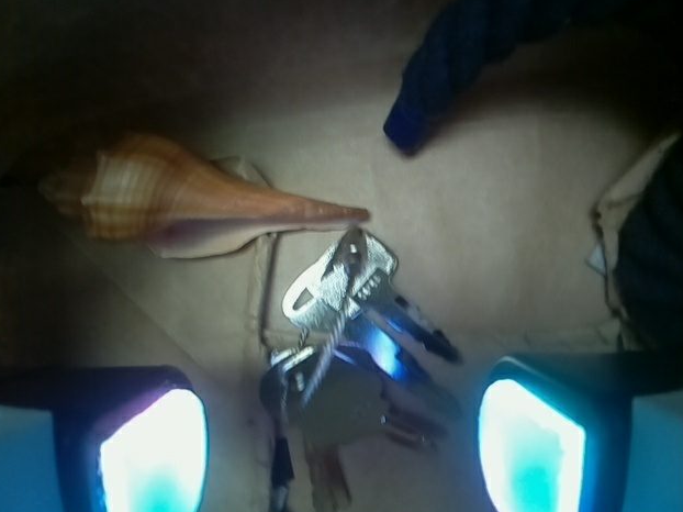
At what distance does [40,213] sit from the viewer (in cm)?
11.4

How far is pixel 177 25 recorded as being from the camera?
87mm

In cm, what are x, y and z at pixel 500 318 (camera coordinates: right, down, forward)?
(4.6, 1.8, 10.4)

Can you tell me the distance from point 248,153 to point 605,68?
4.28 inches

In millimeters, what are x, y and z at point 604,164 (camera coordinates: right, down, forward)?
(76, -26, 103)

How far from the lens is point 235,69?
0.101 meters

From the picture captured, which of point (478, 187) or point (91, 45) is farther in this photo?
point (478, 187)

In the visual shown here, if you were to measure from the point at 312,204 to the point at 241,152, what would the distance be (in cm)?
3.2

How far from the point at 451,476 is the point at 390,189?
0.086m

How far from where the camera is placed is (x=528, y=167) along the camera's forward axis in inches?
4.12

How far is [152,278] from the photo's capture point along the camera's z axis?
112 millimetres

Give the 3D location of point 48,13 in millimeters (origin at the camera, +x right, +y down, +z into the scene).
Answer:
(-63, -53, 68)

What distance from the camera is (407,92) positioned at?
0.089 metres

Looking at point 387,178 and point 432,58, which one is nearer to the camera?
point 432,58

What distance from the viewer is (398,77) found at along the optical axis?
10.5 centimetres

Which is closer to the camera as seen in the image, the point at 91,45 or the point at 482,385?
the point at 91,45

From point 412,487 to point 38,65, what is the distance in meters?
0.151

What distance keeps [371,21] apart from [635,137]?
8.3 cm

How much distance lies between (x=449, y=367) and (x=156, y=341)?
91 mm

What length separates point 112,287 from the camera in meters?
0.113

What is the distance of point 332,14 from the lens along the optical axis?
0.302 feet
